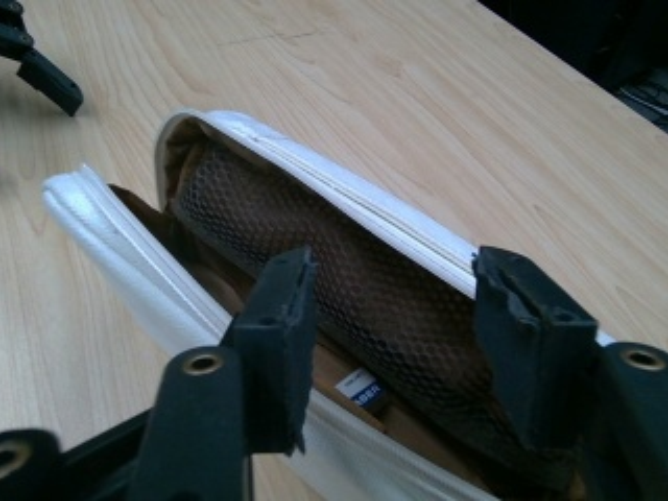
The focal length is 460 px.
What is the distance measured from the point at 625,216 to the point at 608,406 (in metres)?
0.305

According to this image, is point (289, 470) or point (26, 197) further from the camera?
point (26, 197)

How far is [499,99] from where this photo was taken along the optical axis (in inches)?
15.44

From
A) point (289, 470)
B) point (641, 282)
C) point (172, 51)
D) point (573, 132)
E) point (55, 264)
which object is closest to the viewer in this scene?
point (289, 470)

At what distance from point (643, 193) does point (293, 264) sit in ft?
1.121

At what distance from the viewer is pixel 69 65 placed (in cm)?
37.0

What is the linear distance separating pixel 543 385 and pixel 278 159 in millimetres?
114

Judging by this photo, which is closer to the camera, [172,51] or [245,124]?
[245,124]

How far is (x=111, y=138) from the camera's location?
1.049ft

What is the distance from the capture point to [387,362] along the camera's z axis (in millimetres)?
169

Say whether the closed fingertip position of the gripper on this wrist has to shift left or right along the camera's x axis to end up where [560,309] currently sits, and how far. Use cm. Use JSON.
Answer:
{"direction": "right", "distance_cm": 2.2}

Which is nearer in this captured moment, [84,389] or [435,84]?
[84,389]

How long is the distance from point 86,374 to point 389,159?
0.228 meters

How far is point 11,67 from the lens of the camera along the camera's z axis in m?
0.360

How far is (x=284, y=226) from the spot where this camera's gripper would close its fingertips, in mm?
80

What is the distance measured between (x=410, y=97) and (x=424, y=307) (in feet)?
0.871

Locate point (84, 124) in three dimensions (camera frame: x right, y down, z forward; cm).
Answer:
(-17.5, -8.9, 32.7)

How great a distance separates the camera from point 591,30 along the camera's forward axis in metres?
1.368

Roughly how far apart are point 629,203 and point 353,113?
218mm

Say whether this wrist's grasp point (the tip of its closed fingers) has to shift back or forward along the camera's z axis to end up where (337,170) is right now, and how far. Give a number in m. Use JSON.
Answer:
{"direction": "forward", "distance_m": 0.057}

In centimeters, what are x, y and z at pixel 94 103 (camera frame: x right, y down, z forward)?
(-17.6, -10.9, 34.3)

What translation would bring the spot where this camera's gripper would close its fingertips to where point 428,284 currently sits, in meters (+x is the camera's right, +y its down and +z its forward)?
(0.020, 0.006, 0.054)

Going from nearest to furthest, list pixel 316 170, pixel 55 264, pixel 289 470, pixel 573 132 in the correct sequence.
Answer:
pixel 316 170 < pixel 289 470 < pixel 55 264 < pixel 573 132

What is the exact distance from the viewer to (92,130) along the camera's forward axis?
1.061 feet

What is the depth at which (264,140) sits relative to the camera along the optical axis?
16.9 cm

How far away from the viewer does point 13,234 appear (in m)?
0.263

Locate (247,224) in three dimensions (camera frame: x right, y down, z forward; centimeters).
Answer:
(-3.5, -1.1, 18.8)
